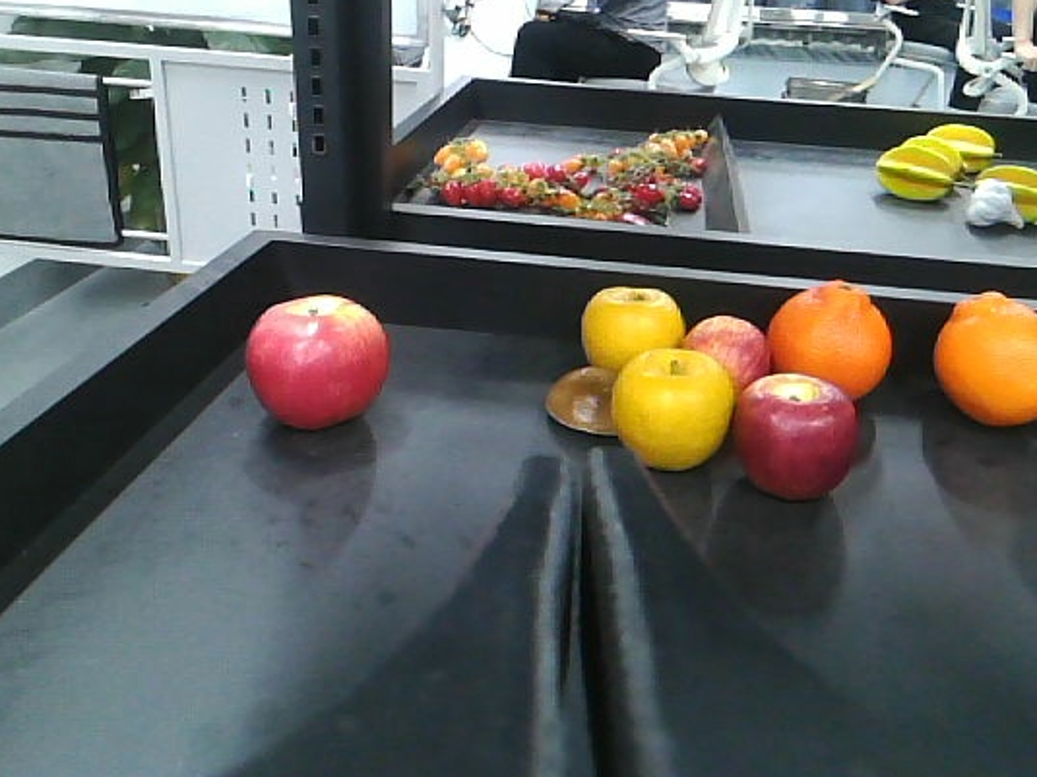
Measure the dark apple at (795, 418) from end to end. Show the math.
Real span ≈ 7.9 cm
Edges: (795, 374), (795, 498)
Apparent span = 498 - 374 = 124 px
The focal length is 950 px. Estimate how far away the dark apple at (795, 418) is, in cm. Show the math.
Distance from the camera = focal length · real span / apparent span = 950 · 7.9 / 124 = 60.5 cm
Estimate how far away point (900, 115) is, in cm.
150.7
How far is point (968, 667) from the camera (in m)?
0.484
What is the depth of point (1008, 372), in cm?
68.3
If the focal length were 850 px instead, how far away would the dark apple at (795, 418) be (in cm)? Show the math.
Distance from the camera = focal length · real span / apparent span = 850 · 7.9 / 124 = 54.2 cm
